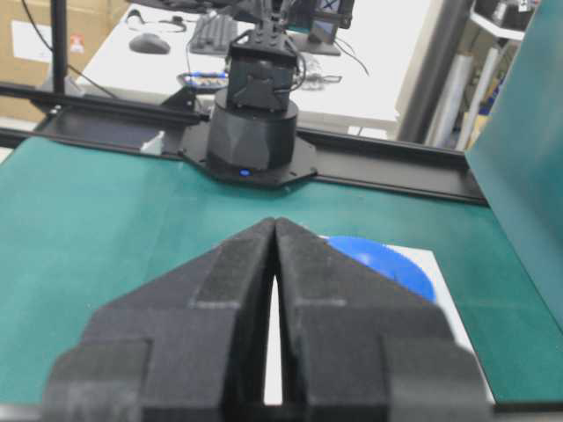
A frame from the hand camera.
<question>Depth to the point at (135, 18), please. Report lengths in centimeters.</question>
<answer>154.3 centimeters</answer>
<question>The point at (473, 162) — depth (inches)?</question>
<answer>38.4 inches</answer>
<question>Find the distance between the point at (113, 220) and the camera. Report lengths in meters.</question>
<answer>0.680 meters</answer>
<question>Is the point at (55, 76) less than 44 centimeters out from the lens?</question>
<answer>nope</answer>
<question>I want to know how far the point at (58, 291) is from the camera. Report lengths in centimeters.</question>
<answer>55.9 centimeters</answer>
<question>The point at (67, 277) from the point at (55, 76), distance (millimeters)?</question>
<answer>516 millimeters</answer>
